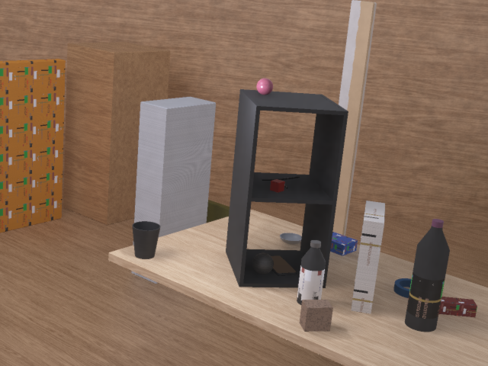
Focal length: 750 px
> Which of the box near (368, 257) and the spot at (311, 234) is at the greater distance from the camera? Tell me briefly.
The farther one is the spot at (311, 234).
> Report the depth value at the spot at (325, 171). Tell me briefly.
Looks like 2.30 meters.
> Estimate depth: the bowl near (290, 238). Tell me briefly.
The bowl near (290, 238) sits about 2.69 meters away.
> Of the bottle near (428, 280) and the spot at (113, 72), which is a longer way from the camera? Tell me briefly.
The spot at (113, 72), I'd say.
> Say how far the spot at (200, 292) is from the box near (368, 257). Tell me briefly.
The distance is about 0.50 meters.
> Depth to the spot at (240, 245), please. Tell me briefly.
Approximately 2.25 meters.
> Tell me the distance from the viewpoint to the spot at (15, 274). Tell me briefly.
I'd say 3.86 meters.
